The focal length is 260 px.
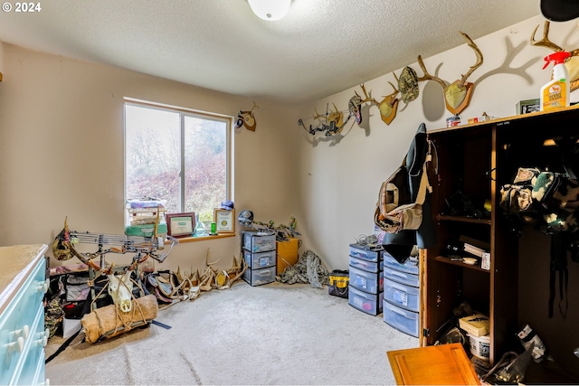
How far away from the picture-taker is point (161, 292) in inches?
112

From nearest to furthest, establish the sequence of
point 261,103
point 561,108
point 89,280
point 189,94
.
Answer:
point 561,108 < point 89,280 < point 189,94 < point 261,103

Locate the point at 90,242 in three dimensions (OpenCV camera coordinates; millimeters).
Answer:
(-2074, 517, 2668)

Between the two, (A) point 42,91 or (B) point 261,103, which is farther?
(B) point 261,103

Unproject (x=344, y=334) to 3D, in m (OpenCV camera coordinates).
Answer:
(0.48, 1.25, 2.27)

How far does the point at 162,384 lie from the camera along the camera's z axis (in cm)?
167

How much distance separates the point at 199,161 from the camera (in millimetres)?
3518

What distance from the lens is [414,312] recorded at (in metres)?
2.25

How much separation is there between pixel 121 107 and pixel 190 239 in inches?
67.4

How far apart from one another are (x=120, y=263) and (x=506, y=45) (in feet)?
13.7

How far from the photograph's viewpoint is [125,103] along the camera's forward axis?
296cm

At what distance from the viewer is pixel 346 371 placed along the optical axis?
71.2 inches

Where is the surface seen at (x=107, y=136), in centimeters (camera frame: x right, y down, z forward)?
(-198, -61, 278)

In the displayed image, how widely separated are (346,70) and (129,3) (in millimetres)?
2008

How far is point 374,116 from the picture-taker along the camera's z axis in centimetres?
303

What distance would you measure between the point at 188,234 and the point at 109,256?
85 cm

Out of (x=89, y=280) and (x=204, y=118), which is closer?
(x=89, y=280)

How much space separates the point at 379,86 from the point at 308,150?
1.38 meters

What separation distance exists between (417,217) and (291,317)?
1621 millimetres

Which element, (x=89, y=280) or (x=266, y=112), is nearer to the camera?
(x=89, y=280)

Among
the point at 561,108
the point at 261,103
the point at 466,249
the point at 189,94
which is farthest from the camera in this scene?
the point at 261,103

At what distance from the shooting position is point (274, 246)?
3596mm

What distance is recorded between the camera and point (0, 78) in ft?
7.17
